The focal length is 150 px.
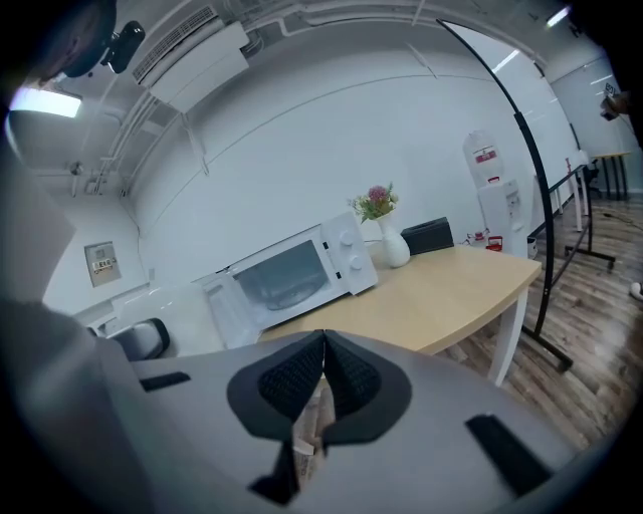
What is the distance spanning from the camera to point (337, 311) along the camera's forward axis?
0.441 m

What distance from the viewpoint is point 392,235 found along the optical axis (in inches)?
20.86

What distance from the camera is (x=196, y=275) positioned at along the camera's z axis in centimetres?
146.6

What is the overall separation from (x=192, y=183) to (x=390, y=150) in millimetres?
2031

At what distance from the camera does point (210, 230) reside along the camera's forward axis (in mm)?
1342

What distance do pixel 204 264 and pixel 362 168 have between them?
1.850m

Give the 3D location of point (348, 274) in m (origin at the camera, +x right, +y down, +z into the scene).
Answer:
(0.072, 0.055, 0.451)

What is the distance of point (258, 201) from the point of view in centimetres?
124.2

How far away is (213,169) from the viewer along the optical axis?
1.226m

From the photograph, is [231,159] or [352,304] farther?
[231,159]

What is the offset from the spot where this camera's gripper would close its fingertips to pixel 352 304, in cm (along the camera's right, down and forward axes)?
(9.1, 9.5, 33.9)

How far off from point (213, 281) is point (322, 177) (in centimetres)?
110.8

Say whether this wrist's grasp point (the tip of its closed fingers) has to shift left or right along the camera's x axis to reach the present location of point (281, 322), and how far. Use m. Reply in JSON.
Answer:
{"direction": "left", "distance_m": 0.145}

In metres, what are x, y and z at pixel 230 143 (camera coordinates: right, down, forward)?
(-0.939, -1.136, 1.164)

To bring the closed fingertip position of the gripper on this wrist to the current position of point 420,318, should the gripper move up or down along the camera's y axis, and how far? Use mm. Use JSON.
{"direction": "down", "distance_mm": 76}

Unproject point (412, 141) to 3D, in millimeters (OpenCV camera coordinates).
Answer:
(755, -992, 1006)

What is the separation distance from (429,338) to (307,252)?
0.463 meters

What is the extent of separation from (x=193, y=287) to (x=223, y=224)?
51.45 inches

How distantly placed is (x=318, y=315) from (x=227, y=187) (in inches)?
58.32

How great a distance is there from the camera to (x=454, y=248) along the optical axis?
459mm

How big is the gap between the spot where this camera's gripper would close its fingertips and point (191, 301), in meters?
0.326

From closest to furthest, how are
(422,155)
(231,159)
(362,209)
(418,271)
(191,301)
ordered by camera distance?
(191,301) → (418,271) → (362,209) → (422,155) → (231,159)

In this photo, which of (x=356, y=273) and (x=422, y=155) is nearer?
(x=356, y=273)

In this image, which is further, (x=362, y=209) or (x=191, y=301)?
(x=362, y=209)

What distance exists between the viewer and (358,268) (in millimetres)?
436

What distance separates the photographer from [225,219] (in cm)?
130.3

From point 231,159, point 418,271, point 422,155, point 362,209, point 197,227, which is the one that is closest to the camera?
point 418,271
